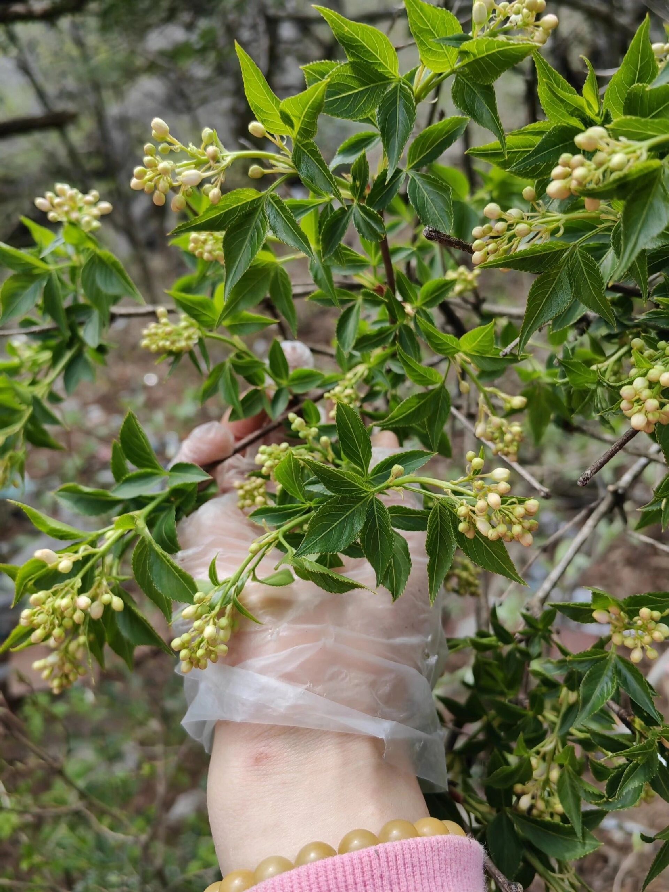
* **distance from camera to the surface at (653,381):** 210 mm.
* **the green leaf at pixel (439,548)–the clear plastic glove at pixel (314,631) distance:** 77 mm.
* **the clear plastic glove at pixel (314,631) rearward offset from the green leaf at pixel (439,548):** 61 mm.
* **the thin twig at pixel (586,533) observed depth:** 321 mm.
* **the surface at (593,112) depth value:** 204 mm.
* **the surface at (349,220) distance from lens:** 236 mm.
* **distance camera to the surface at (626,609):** 245 mm.
